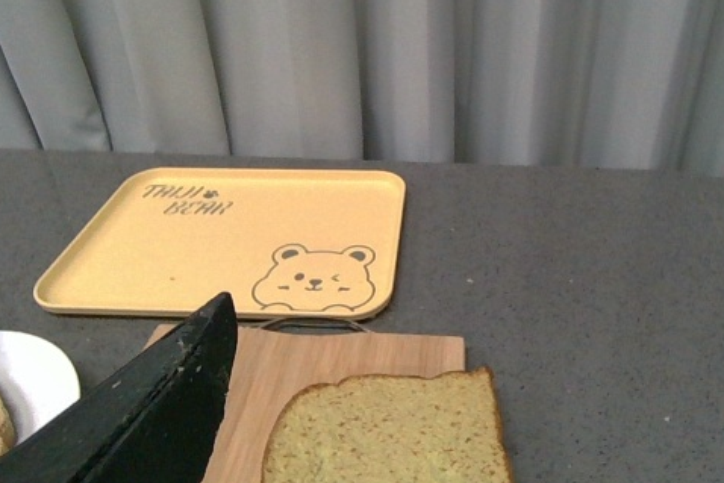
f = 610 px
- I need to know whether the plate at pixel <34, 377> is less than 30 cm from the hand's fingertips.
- no
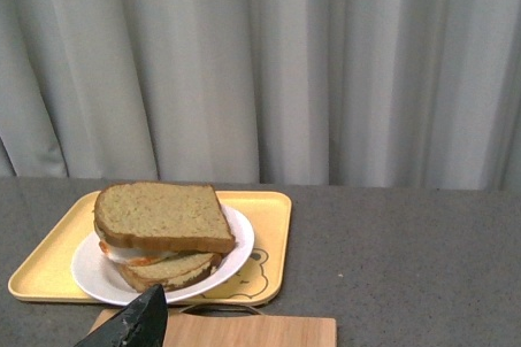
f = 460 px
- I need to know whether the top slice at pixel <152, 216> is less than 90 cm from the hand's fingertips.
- yes
